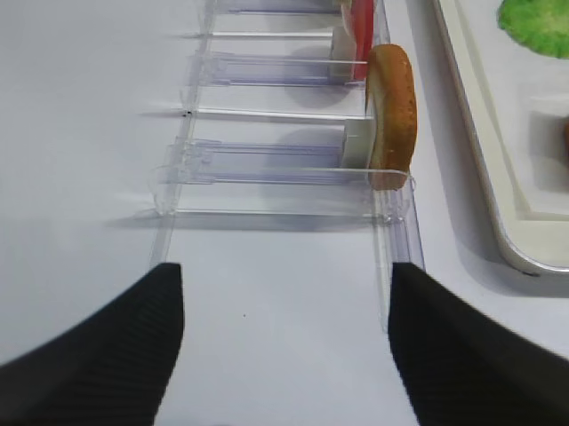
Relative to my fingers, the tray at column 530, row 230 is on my right.
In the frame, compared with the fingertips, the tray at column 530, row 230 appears higher.
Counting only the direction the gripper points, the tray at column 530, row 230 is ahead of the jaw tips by 16.9 cm.
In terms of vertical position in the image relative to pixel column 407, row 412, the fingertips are further up.
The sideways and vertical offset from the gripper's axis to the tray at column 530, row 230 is 17.0 cm to the right and 6.5 cm down.
